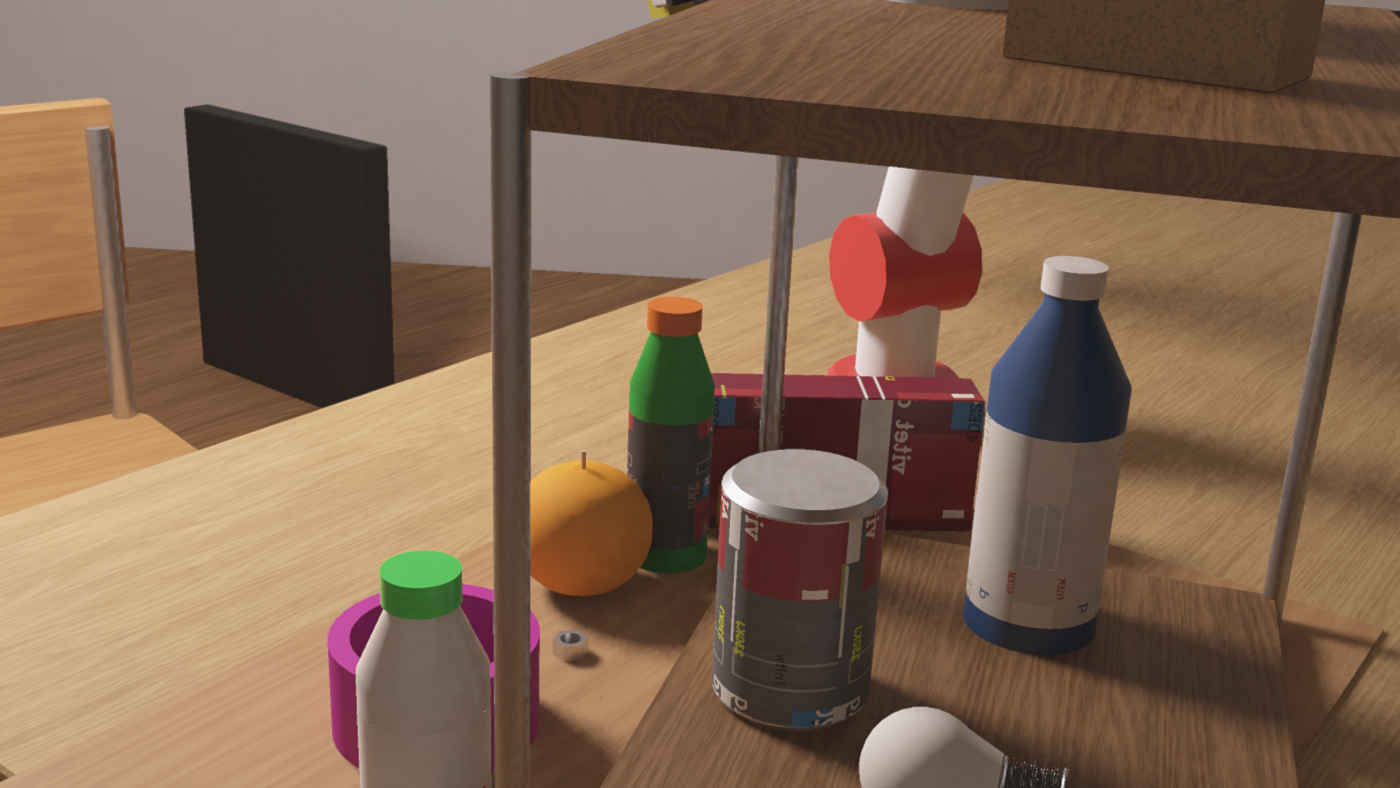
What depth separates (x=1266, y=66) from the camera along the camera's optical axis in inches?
18.80

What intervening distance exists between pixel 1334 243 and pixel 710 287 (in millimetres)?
699

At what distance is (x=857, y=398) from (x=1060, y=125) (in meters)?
0.491

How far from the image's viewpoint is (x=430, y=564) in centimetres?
57.3

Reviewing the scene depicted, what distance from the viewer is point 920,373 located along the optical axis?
42.37 inches

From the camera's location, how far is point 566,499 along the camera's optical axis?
80.7 cm

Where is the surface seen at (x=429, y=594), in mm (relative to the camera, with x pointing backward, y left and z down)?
(-558, 98, 72)

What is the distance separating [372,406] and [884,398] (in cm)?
38.9

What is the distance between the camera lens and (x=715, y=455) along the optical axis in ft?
2.983

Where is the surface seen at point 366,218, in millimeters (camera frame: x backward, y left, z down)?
(-2951, 637, -335)

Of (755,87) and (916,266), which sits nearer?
(755,87)

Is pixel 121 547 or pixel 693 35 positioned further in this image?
pixel 121 547

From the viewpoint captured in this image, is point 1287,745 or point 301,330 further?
point 301,330

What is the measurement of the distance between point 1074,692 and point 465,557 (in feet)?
1.132

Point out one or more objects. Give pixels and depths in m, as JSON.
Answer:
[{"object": "bottle", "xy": [423, 682], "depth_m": 0.562}]

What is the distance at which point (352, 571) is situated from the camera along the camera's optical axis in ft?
2.824

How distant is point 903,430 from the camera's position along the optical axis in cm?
91.0

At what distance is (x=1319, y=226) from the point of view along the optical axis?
1706mm
